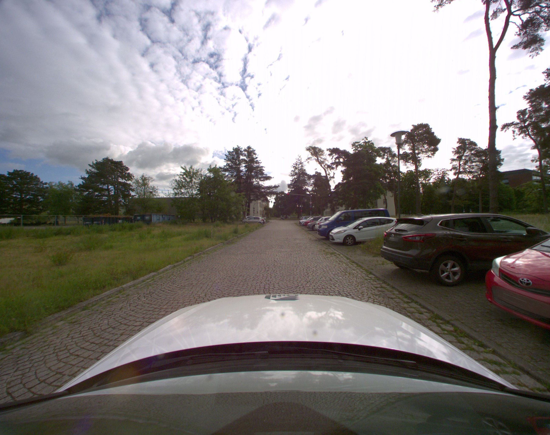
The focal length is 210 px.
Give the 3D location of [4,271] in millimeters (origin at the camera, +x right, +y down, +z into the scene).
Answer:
(-8294, 1644, 6218)

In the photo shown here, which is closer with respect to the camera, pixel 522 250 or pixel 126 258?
pixel 522 250

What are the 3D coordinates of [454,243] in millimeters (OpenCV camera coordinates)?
(3846, 597, 4512)

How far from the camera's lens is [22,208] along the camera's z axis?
209ft

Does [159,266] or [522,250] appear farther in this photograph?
[159,266]

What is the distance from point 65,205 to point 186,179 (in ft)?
170

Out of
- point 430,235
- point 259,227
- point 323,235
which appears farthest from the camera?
point 259,227

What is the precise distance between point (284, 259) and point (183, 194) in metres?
32.9

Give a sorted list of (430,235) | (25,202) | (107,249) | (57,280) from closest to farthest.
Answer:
1. (430,235)
2. (57,280)
3. (107,249)
4. (25,202)

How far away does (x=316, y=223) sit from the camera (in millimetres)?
19804

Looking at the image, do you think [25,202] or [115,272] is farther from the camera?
[25,202]

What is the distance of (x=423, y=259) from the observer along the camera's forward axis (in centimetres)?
460

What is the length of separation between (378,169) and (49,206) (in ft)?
317

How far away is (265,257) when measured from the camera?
764 centimetres

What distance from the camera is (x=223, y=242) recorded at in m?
12.5

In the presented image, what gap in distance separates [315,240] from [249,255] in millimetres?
6539

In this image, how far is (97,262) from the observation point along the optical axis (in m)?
7.28

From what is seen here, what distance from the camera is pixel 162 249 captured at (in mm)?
9663

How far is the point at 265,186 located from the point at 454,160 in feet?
178

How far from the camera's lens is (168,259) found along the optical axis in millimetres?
7168

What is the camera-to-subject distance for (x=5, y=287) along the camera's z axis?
15.7ft

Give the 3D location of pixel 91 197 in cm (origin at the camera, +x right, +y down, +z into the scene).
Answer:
(-4811, -471, 5297)

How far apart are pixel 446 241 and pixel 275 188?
5354cm
